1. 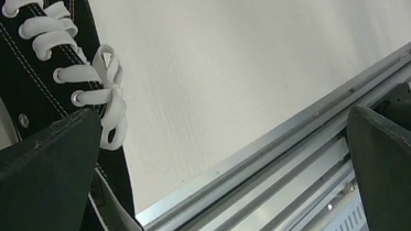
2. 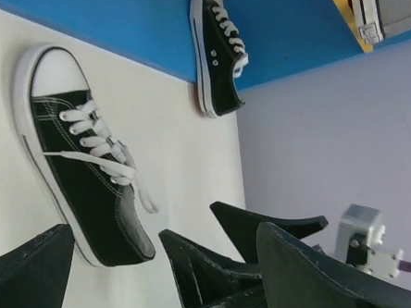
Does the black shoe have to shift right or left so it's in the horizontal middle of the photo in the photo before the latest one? Right
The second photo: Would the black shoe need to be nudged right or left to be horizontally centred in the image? Right
